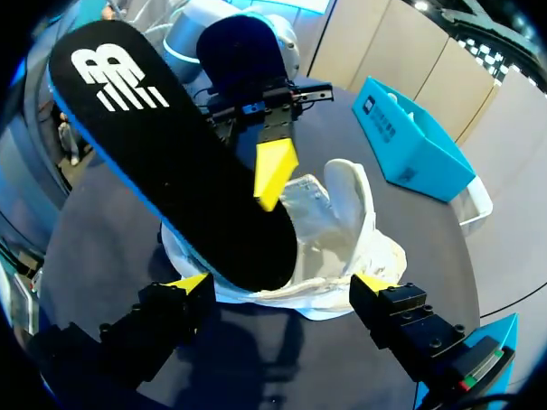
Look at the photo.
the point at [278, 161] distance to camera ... 102 mm
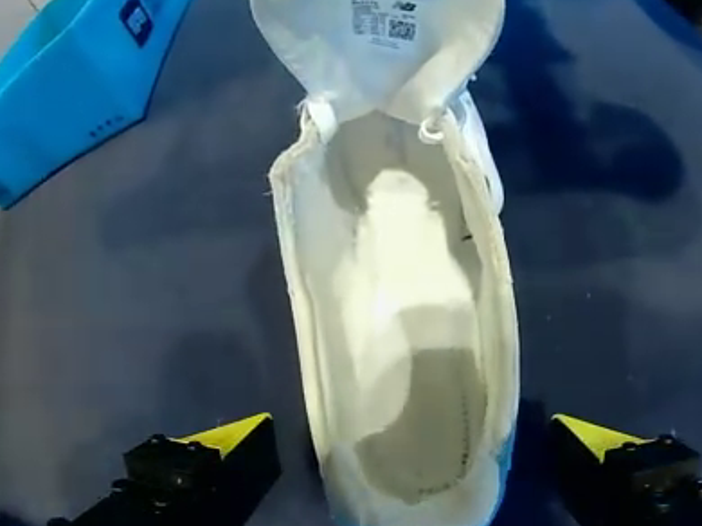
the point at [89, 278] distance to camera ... 278 mm
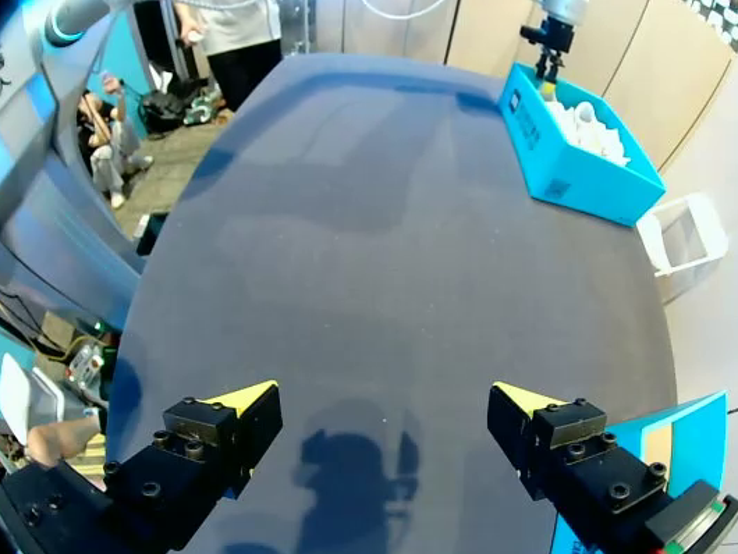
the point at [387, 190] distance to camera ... 456 mm
